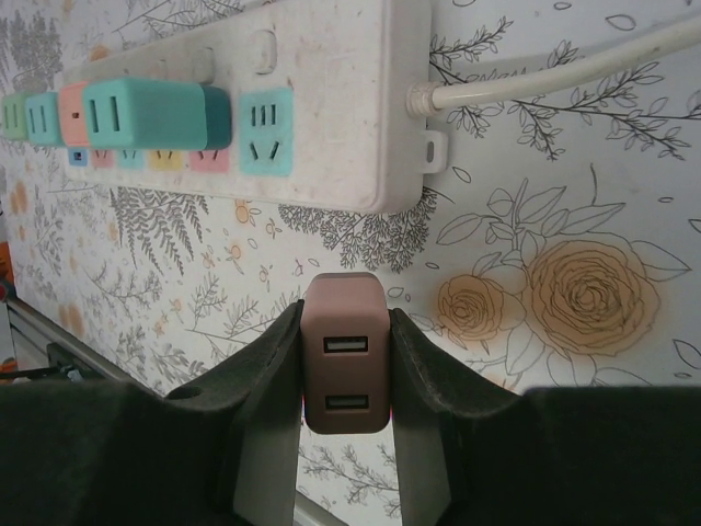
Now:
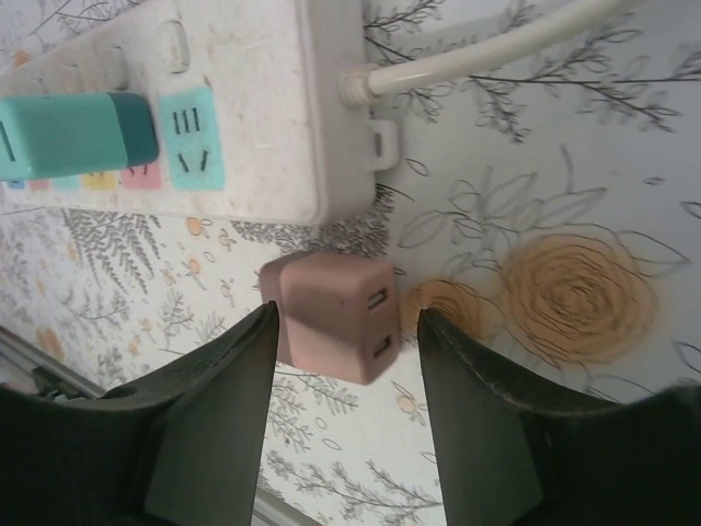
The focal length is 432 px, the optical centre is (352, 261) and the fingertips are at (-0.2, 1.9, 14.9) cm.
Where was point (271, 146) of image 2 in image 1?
[340, 141]
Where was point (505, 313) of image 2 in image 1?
[526, 308]
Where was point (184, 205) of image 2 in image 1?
[248, 188]
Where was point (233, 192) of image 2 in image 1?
[298, 179]
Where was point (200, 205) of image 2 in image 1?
[264, 189]
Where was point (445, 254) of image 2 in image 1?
[477, 252]
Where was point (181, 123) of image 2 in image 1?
[258, 116]
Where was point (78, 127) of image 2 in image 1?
[174, 109]
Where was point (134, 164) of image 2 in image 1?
[208, 148]
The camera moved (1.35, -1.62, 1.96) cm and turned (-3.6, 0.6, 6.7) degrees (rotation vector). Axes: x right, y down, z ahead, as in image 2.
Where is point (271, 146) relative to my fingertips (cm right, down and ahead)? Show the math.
Same point in image 1: (340, 141)
Lens distortion: small
With the camera's turn undone = (340, 141) rotated by (3.6, -0.6, -6.7) degrees = (319, 114)
Parallax in x = 319 − 271 = 48 px
Pixels from centre = 319 − 352 = -33 px
Depth = (focal length × move right − pixels from centre × move ahead) / parallax = (432 × 1.35 − (-33) × 1.96) / 48 = (583.2 − (-64.68)) / 48 = 647.88 / 48 = 13.5 cm
Right of the camera = (x − centre x) × depth / focal length = (271 − 352) × 13.5 / 432 = -2.5 cm
Down from the camera = (y − centre y) × depth / focal length = (146 − 261) × 13.5 / 432 = -3.6 cm
From the fingertips = (right, down, depth) − fingertips = (-2.5, -3.6, 13.5) − (-0.2, 1.9, 14.9) = (-2.3, -5.5, -1.4) cm
Between the fingers? no
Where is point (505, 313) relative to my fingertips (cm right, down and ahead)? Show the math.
Same point in image 1: (526, 308)
Lens distortion: small
With the camera's turn undone = (526, 308) rotated by (3.6, -0.6, -6.7) degrees = (523, 260)
Parallax in y = 260 − 313 = -53 px
Pixels from centre = 260 − 261 = -1 px
Depth = (focal length × move down − pixels from centre × move ahead) / parallax = (432 × (-1.62) − (-1) × 1.96) / (-53) = (-699.84 − (-1.96)) / (-53) = -697.88 / (-53) = 13.2 cm
Right of the camera = (x − centre x) × depth / focal length = (505 − 352) × 13.2 / 432 = 4.7 cm
Down from the camera = (y − centre y) × depth / focal length = (313 − 261) × 13.2 / 432 = 1.6 cm
From the fingertips = (right, down, depth) − fingertips = (4.7, 1.6, 13.2) − (-0.2, 1.9, 14.9) = (4.9, -0.3, -1.7) cm
Between the fingers? maybe
